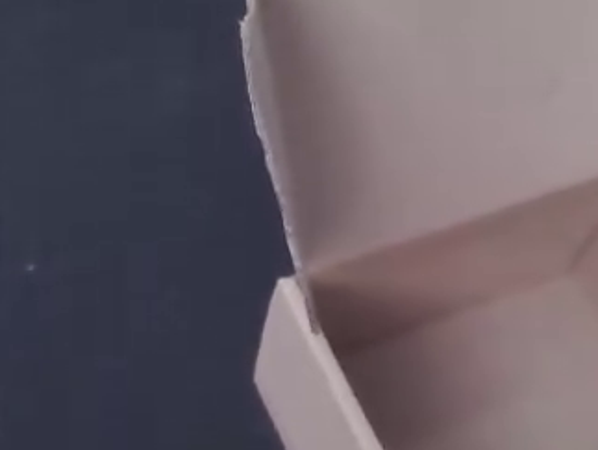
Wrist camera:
Q1. The spot at pixel <424, 323>: less than 84cm from camera?
A1. Yep

Q2. Check which of the spot at pixel <236, 25> and the spot at pixel <504, 167> is farther from the camera.
A2. The spot at pixel <236, 25>

Q3. Using depth, how far is the spot at pixel <580, 219> from the spot at pixel <424, 323>? Round it.
A3. 8cm

Q4. I'd like the distance from the camera to the spot at pixel <580, 219>. Round it.
A4. 43cm

Q5. Estimate the distance that separates the spot at pixel <504, 167> and the spot at pixel <186, 23>. Round it.
A5. 22cm

Q6. how far away is the spot at pixel <186, 23> from the camera in this shot
Round it.
A6. 52cm

